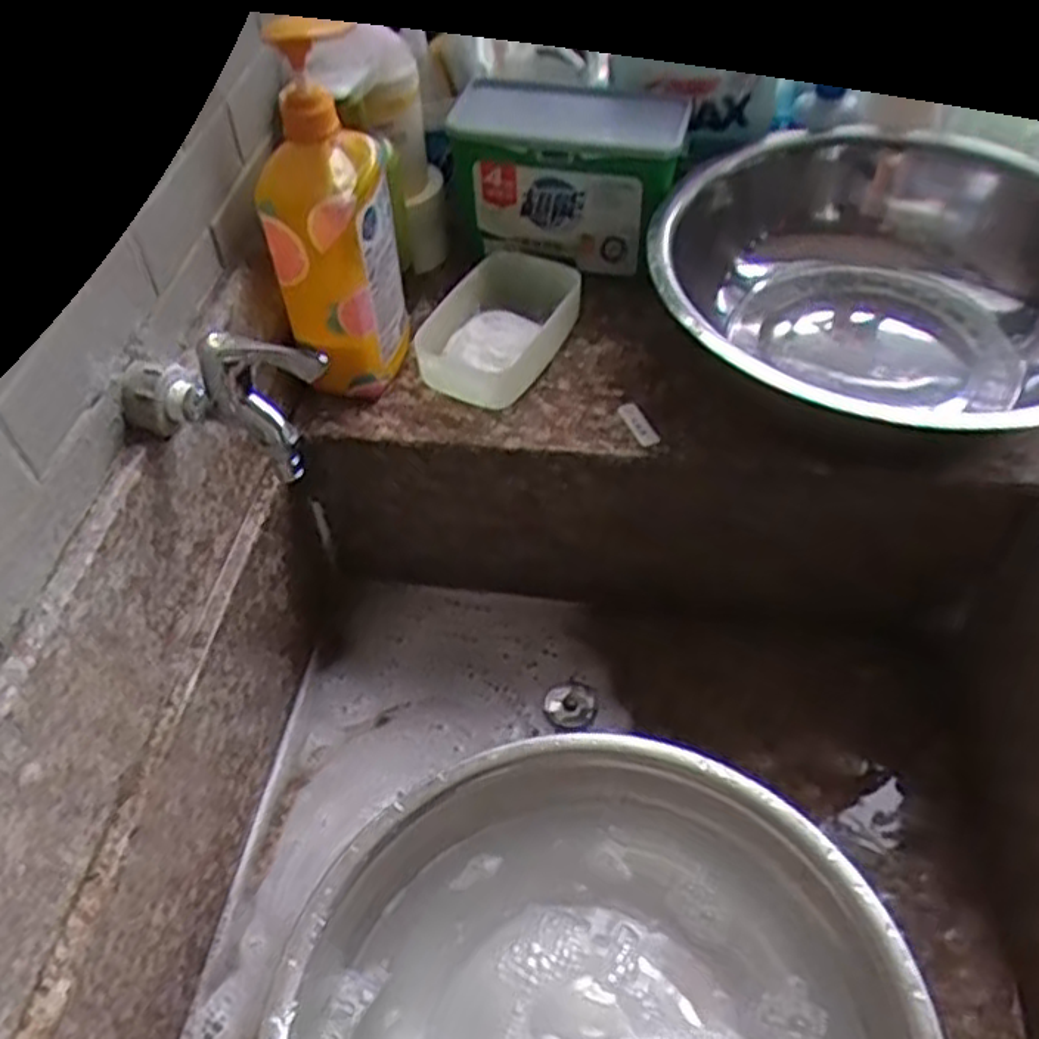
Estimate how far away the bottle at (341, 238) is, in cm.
63.6
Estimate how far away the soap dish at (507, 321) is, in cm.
70.1
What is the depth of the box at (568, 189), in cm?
73.1
